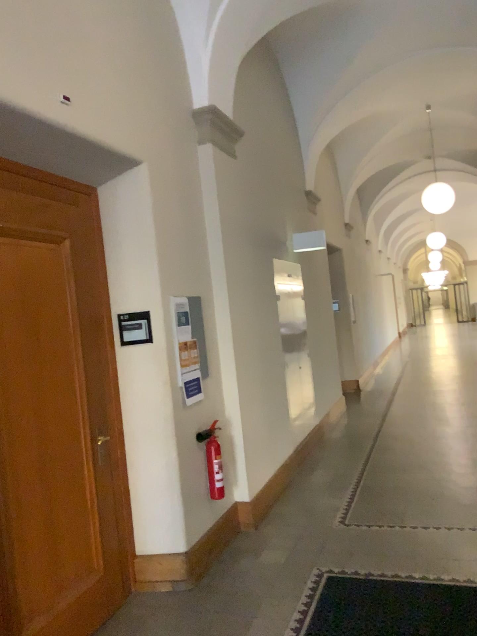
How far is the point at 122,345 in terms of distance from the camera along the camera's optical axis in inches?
131

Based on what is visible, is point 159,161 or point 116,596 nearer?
point 116,596

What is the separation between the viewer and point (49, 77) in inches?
98.2

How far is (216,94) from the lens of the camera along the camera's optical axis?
4.20 metres

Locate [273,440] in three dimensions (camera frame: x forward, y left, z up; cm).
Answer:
(473, -32, -116)

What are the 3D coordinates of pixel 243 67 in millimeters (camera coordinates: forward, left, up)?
(4926, -57, 2291)

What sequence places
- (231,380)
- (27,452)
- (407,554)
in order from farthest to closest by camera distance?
(231,380) → (407,554) → (27,452)

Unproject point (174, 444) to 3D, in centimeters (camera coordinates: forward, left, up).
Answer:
(331, 40, -84)

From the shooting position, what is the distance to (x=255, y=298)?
15.5 feet

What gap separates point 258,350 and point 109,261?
1.77m

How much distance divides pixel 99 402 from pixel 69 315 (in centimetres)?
57

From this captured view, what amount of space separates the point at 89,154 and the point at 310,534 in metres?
2.96

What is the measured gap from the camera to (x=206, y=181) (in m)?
4.05

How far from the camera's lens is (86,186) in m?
3.23

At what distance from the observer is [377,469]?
16.3 feet

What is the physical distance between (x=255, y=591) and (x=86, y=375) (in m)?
1.62

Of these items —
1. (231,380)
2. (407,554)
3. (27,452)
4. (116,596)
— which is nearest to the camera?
(27,452)

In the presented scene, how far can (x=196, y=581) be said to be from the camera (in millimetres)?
3314

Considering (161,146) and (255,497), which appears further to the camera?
(255,497)

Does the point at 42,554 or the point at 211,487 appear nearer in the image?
the point at 42,554

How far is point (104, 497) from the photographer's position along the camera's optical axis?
3.09 meters

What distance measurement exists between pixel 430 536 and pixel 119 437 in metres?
2.20

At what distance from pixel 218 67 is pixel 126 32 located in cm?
117
